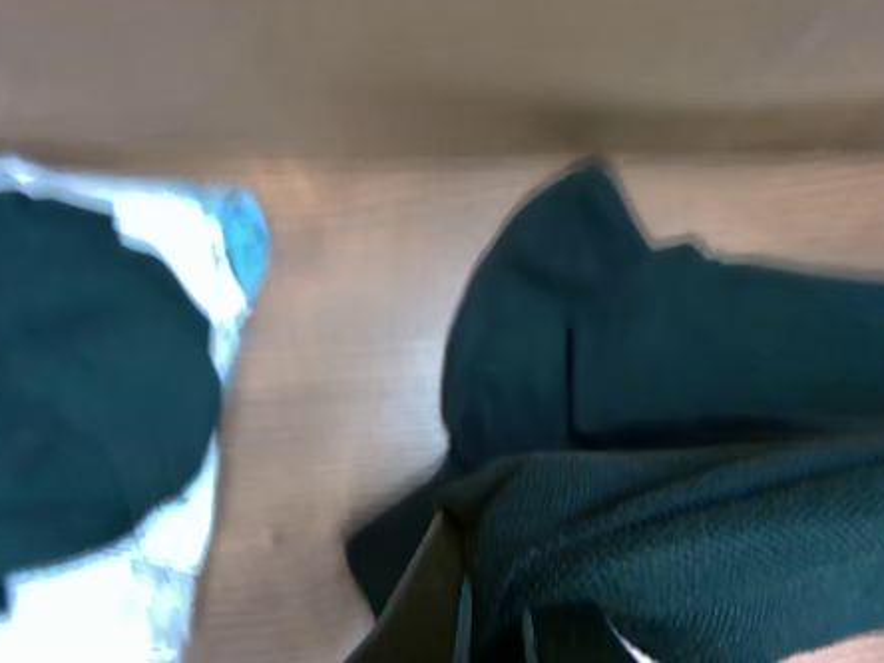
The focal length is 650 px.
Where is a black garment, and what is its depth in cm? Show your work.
Position in the image: (42, 391)
Opposite edges: (39, 202), (39, 564)
Apparent size = 564 - 202 = 362 px
Actual size ≈ 18.6 cm
Depth = focal length × actual size / apparent size = 650 × 18.6 / 362 = 33.4 cm
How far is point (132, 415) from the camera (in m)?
0.314
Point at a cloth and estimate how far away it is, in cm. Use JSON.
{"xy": [14, 251], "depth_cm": 32.9}
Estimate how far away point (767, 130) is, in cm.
48.3
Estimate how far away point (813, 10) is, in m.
0.341
